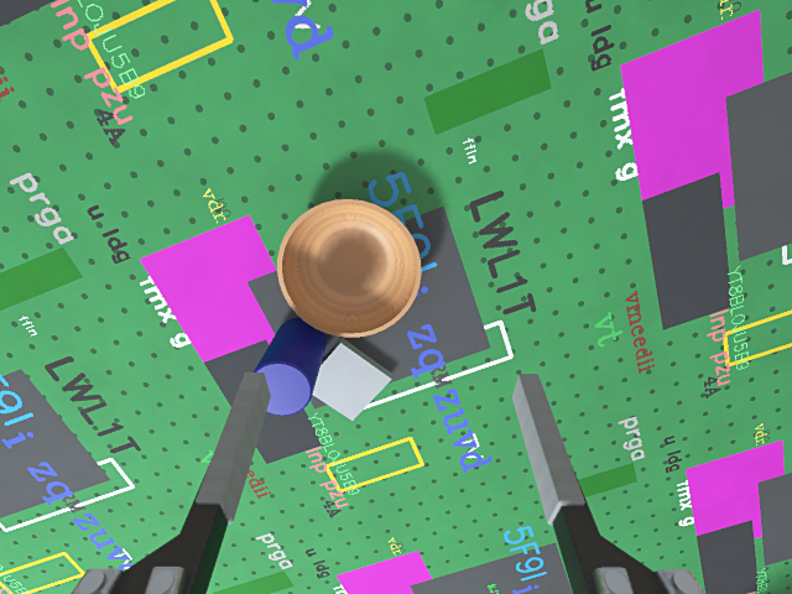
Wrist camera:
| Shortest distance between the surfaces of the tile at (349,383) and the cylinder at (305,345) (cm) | 0.3 |
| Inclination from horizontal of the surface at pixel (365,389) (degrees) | 0 |
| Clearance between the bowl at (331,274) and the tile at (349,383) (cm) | 1.9 |
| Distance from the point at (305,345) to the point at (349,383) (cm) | 6.1 |
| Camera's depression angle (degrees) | 70 |
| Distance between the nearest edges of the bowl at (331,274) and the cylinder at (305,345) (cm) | 0.8 |
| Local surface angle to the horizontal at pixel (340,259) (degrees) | 0 |
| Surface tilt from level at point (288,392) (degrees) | 0 |
